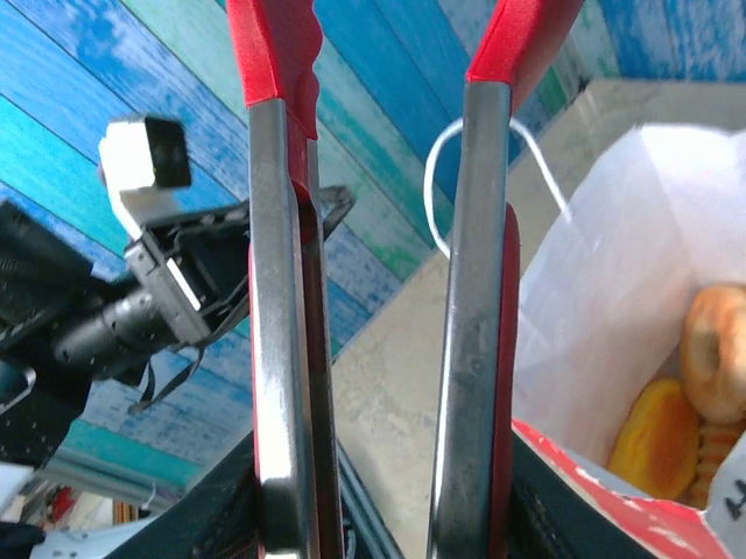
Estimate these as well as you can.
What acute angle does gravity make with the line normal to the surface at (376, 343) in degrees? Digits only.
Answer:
0
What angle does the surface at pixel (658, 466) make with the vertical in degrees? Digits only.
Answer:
50
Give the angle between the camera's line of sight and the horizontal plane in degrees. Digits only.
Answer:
36
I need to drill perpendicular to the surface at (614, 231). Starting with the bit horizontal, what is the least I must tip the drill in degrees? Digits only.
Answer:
6
